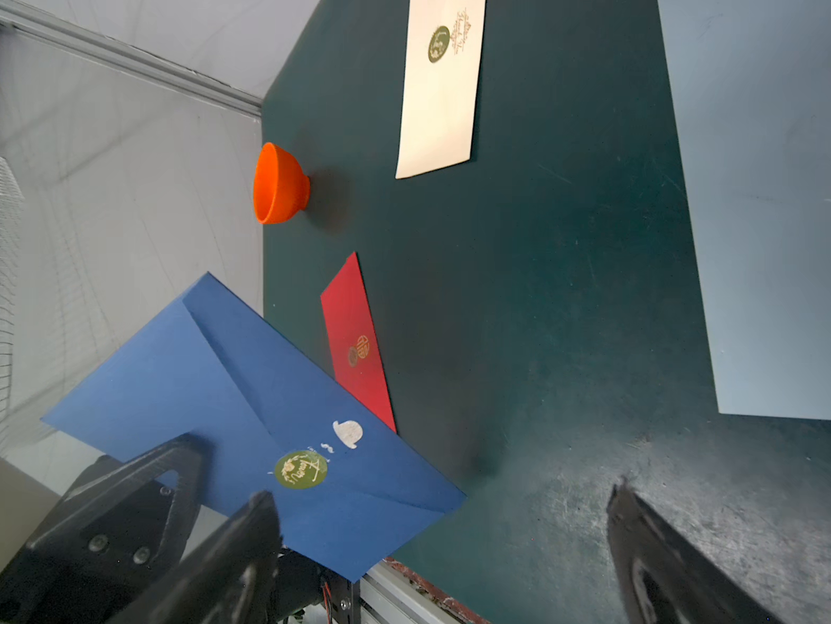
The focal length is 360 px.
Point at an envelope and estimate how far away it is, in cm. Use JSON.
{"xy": [207, 373], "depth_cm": 18.0}
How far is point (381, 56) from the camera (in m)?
0.412
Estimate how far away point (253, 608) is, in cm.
8.7
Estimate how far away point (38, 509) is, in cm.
17.4
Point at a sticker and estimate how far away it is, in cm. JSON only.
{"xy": [302, 468], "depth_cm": 21.4}
